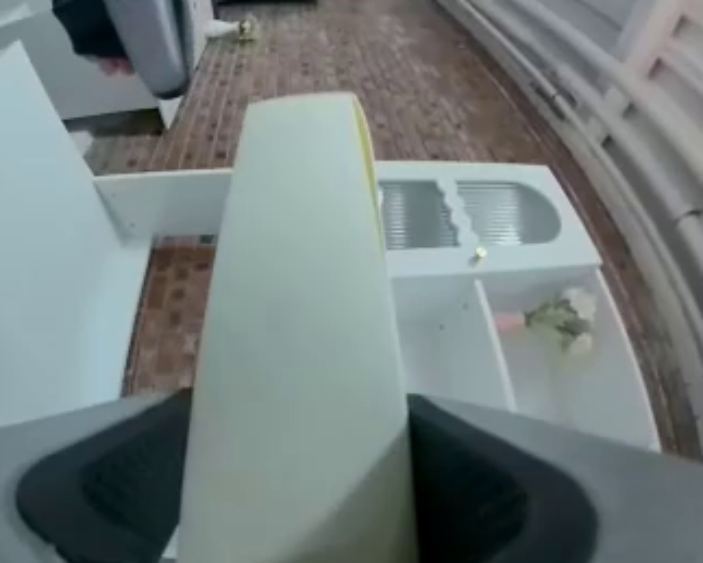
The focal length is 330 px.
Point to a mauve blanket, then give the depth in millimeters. There isn't a mauve blanket in this view.
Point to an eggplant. I can't find the eggplant in this picture.
Tell me the distance between the small plant near (556, 318) and the point at (482, 361). Measure in millimeters. No need to be exact. approximately 201 mm
